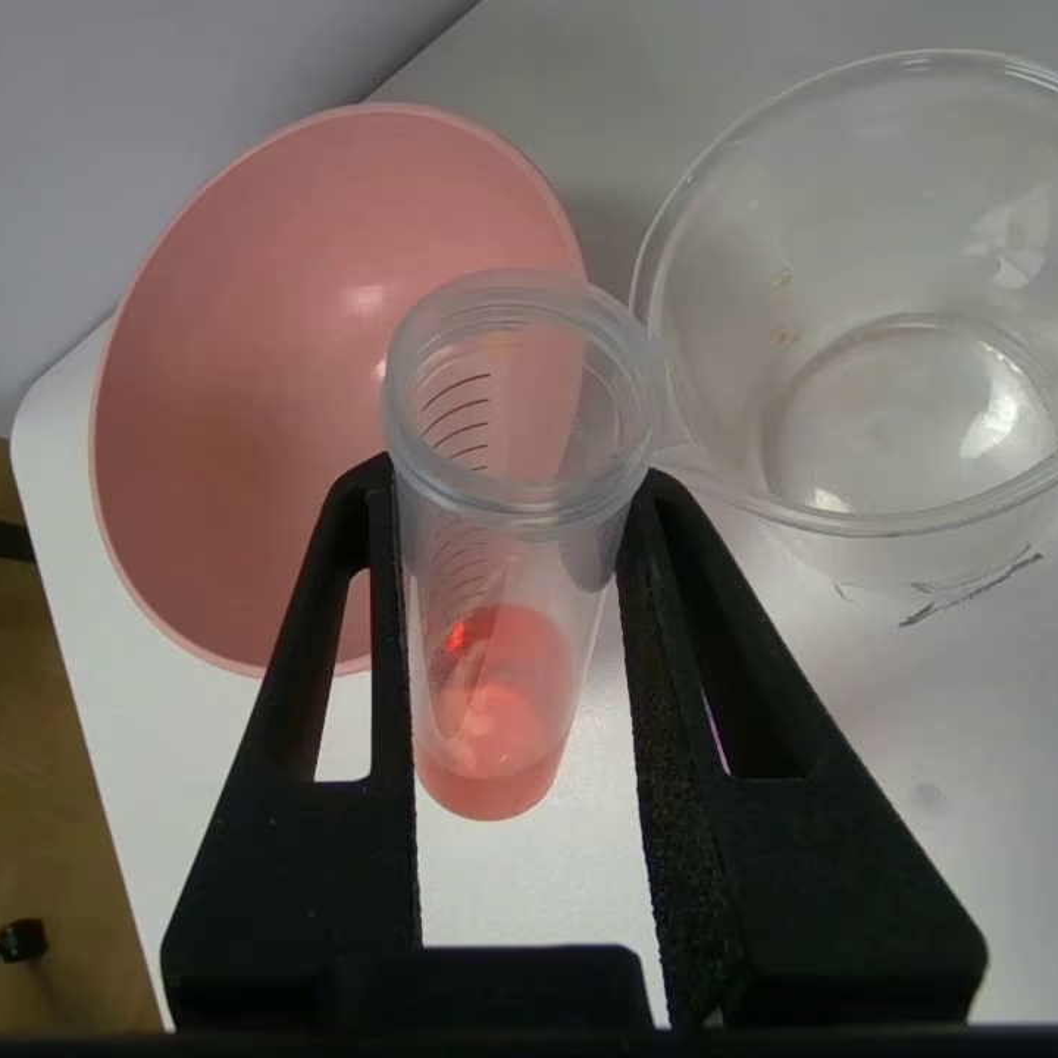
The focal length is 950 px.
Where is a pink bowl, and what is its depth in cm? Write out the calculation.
Location: (385, 200)
Opposite edges: (119, 568), (475, 125)
Size in the image = sqrt((475 - 119)^2 + (568 - 125)^2) = 568 px
True size: about 14.7 cm
Depth = focal length * true size / size in the image = 950 * 14.7 / 568 = 24.6 cm
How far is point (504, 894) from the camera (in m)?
0.269
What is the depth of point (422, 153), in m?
0.247
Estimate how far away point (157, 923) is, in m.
0.324
